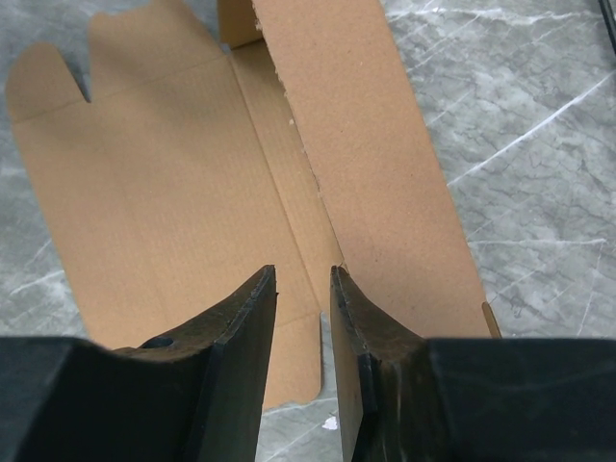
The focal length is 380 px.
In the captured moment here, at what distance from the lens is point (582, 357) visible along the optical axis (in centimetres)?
3.3

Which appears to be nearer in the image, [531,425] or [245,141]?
[531,425]

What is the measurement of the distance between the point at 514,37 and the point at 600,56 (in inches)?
2.22

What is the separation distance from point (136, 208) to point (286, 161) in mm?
98

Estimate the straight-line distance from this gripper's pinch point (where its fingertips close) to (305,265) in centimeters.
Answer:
8.6

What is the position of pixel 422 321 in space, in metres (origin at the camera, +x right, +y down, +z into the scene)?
(0.041, 0.036, 0.144)

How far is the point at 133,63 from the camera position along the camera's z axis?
236mm

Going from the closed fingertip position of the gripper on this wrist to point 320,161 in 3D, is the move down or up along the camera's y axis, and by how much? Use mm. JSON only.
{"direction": "up", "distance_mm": 43}

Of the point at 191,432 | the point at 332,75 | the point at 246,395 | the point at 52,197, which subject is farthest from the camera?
the point at 52,197

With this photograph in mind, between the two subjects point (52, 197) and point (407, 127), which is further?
point (52, 197)

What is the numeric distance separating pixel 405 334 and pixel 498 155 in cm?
19.5

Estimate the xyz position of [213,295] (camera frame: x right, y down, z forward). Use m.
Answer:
(-0.063, 0.041, 0.235)

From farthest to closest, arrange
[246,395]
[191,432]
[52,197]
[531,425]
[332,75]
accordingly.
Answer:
[52,197], [332,75], [246,395], [191,432], [531,425]

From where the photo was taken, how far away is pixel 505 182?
9.38 inches

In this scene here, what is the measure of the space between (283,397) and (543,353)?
0.738 ft

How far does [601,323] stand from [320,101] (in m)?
0.232

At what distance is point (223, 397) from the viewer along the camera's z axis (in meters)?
0.070

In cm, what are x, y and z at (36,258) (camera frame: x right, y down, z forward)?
(-17.5, 1.8, 23.4)

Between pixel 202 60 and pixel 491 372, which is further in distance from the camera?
pixel 202 60

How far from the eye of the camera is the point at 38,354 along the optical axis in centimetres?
3.4

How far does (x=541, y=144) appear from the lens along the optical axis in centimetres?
23.9

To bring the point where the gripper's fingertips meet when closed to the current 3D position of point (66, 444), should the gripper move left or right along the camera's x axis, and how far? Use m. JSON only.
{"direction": "left", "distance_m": 0.016}

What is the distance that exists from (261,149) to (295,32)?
0.103 m

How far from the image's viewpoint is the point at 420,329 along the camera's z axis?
0.474 feet

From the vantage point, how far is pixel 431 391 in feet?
0.105

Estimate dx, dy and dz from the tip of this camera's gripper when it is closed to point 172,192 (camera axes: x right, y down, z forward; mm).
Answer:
(-83, -41, 86)

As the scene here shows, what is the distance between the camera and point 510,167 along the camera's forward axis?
0.782 feet
